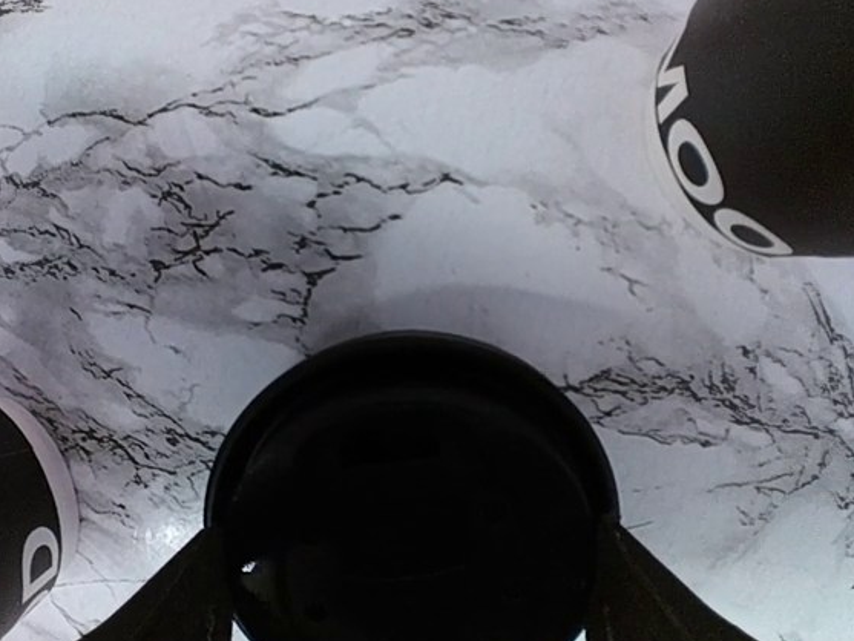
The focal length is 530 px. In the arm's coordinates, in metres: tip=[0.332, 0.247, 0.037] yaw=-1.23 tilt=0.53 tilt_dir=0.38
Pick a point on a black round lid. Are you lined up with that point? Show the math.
Black round lid: pixel (410, 494)
Where the gripper would land: (408, 558)
Error right in the image ≈ 0.000 m
Error up in the image ≈ 0.016 m
Image right, in the arm's axes = (cos(yaw), sin(yaw)) = (cos(-1.23), sin(-1.23)) = (0.334, -0.942)
Image up, in the arm's axes = (-sin(yaw), cos(yaw)) = (0.942, 0.334)
Move = error right × image right + error up × image up = 0.000 × (0.334, -0.942) + 0.016 × (0.942, 0.334) = (0.015, 0.005) m
Target = tip + move = (0.332, 0.247) + (0.015, 0.005) = (0.347, 0.252) m
Distance to move = √(0.015² + 0.005²) = 0.016 m
Lined up (within 0.02 m)? 0.016 < 0.02, so yes
